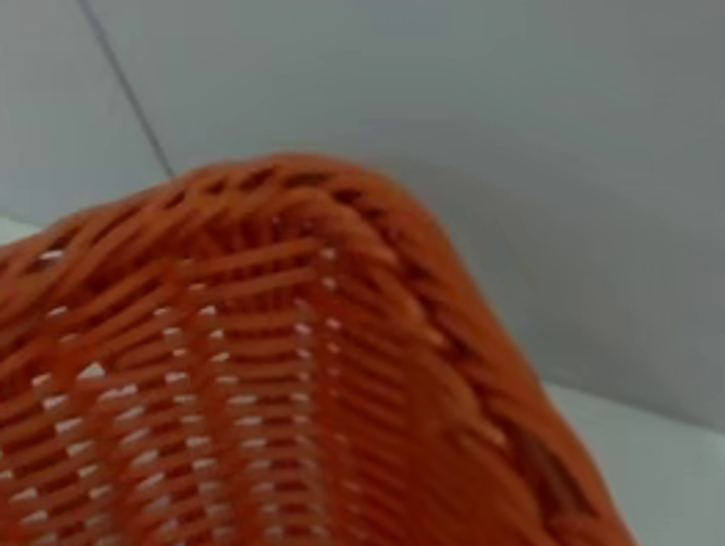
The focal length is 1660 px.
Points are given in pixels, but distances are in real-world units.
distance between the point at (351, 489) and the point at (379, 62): 84 millimetres
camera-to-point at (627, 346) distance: 343 millimetres
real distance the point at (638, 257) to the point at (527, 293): 40 millimetres
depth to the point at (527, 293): 348 millimetres
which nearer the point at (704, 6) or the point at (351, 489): the point at (704, 6)
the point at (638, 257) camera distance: 312 millimetres
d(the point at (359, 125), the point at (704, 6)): 98 millimetres
